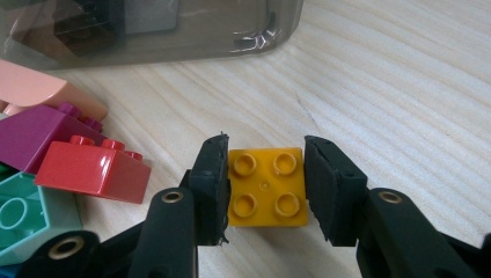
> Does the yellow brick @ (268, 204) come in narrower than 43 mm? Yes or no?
Yes.
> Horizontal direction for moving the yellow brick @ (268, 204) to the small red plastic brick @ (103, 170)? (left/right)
left
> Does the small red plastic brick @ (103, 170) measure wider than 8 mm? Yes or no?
Yes.
